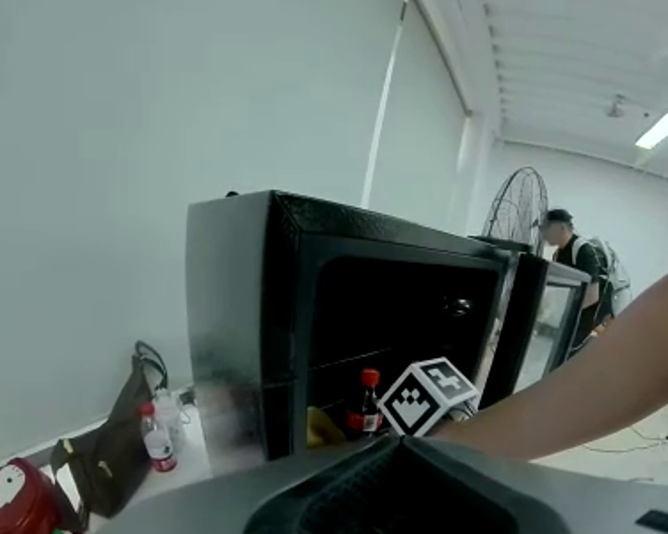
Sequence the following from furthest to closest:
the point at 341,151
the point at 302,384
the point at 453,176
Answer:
1. the point at 453,176
2. the point at 341,151
3. the point at 302,384

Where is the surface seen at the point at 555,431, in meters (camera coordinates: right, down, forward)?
(0.196, 0.149, 0.162)

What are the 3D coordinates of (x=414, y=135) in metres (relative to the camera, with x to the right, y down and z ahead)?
(0.545, -0.965, 1.804)

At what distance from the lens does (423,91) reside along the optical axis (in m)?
1.765

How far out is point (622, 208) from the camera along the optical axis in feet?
7.283

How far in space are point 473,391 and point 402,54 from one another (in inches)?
76.08

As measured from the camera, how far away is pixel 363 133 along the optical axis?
135.4 cm

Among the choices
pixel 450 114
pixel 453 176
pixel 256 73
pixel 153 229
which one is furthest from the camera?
pixel 453 176

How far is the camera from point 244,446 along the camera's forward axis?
0.695ft

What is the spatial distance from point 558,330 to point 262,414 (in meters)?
0.714

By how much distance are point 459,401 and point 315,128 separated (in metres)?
1.160

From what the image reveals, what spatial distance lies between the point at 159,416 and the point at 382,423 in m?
0.604

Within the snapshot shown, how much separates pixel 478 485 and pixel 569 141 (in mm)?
4324

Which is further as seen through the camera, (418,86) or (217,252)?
(418,86)

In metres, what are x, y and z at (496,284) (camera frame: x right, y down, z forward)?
(0.248, 0.023, 0.362)

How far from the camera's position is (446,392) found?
0.231m

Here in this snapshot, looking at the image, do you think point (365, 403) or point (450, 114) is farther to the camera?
point (450, 114)

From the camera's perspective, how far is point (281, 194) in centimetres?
14.9

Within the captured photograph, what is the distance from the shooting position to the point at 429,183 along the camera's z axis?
2.165 meters

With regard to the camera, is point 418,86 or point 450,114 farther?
point 450,114

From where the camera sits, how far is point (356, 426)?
0.380m

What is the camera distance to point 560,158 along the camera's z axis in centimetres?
272.6

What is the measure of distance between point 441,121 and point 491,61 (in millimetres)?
959
